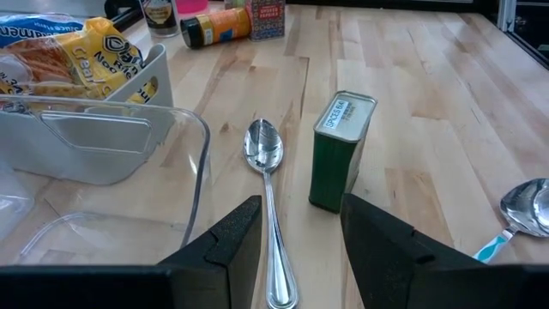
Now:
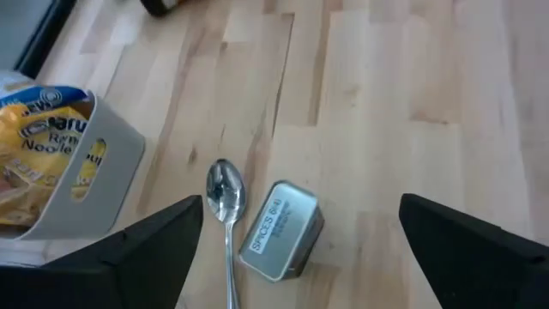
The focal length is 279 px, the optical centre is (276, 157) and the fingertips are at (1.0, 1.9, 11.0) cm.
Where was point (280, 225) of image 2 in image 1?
[347, 113]
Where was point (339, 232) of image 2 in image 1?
[371, 183]
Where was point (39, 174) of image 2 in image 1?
[101, 80]
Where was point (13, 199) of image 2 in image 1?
[72, 88]
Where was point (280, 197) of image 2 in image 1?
[342, 99]
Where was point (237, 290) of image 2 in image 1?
[279, 231]
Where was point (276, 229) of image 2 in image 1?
[345, 116]
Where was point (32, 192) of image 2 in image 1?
[91, 90]
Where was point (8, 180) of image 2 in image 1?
[70, 74]
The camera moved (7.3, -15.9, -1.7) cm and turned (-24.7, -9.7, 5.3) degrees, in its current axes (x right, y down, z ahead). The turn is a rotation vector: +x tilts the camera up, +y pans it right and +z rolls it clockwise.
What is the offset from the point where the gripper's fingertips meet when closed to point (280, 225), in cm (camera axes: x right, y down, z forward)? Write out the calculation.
In image 1: (347, 113)
Lens distortion: small
With the camera's turn undone = (347, 113) rotated by (24.7, 9.7, -5.3) degrees = (409, -49)
Parallax in y = -49 − 225 = -274 px
Pixels from centre = -49 − 157 = -206 px
Depth = (focal length × move down − pixels from centre × move ahead) / parallax = (279 × (-15.9) − (-206) × (-1.7)) / (-274) = (-4436.1 − 350.2) / (-274) = -4786.3 / (-274) = 17.5 cm
Right of the camera = (x − centre x) × depth / focal length = (280 − 276) × 17.5 / 279 = 0.3 cm
Down from the camera = (y − centre y) × depth / focal length = (225 − 157) × 17.5 / 279 = 4.3 cm
Offset = (right, down, depth) − fingertips = (0.3, 4.3, 17.5) − (1.0, 1.9, 11.0) = (-0.7, 2.4, 6.5) cm
Would closing now pinch that exact spot? no
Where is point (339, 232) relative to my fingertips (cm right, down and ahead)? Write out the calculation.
In image 1: (371, 183)
Lens distortion: small
With the camera's turn undone = (371, 183) rotated by (24.7, 9.7, -5.3) degrees = (433, 43)
Parallax in y = 43 − 232 = -189 px
Pixels from centre = 43 − 157 = -114 px
Depth = (focal length × move down − pixels from centre × move ahead) / parallax = (279 × (-15.9) − (-114) × (-1.7)) / (-189) = (-4436.1 − 193.8) / (-189) = -4629.9 / (-189) = 24.5 cm
Right of the camera = (x − centre x) × depth / focal length = (339 − 276) × 24.5 / 279 = 5.5 cm
Down from the camera = (y − centre y) × depth / focal length = (232 − 157) × 24.5 / 279 = 6.6 cm
Offset = (right, down, depth) − fingertips = (5.5, 6.6, 24.5) − (1.0, 1.9, 11.0) = (4.5, 4.7, 13.5) cm
Would closing now pinch that exact spot? no
